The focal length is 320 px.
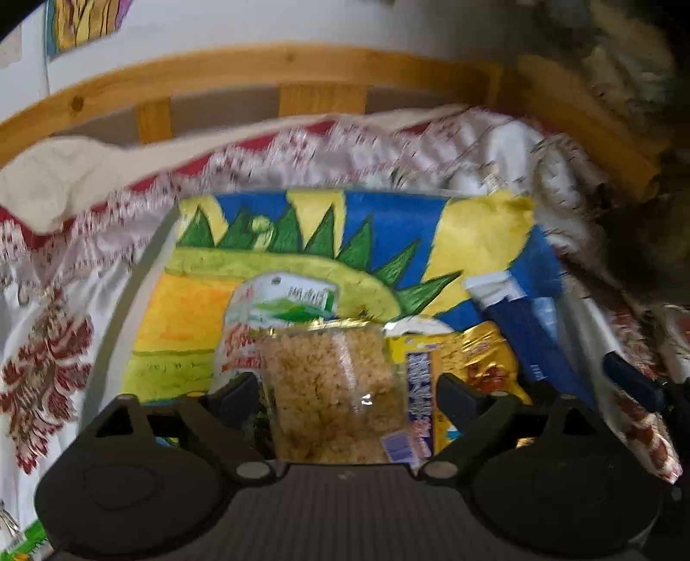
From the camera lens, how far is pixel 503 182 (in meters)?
0.30

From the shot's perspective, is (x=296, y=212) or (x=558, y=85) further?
(x=558, y=85)

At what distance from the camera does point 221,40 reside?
0.985ft

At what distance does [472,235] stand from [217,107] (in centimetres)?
33.8

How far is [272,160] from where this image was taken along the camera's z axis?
30.4cm

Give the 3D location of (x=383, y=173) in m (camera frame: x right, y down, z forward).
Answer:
(0.037, -0.133, 0.318)

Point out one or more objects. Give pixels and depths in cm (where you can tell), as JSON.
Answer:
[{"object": "patterned bedspread", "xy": [51, 345]}, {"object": "blue packet", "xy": [530, 345], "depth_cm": 20.1}, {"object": "shallow box", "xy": [151, 263], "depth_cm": 25.7}, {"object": "yellow-gold packet", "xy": [469, 358], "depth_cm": 20.1}, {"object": "wooden headboard", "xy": [258, 73], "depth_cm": 31.2}]

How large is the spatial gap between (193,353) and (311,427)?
0.12 metres

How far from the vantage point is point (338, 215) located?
0.29 m

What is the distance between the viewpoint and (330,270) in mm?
270

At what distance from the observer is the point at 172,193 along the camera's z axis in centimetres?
28.6

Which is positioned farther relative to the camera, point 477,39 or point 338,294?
point 477,39

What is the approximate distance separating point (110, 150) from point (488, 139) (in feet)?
1.49

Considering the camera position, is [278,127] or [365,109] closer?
[278,127]

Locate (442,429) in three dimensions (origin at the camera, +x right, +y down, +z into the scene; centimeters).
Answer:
(5.6, 7.7, 17.4)

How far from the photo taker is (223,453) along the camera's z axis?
64 mm

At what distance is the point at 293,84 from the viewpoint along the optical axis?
1.107 ft

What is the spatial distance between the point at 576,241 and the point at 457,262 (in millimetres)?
124
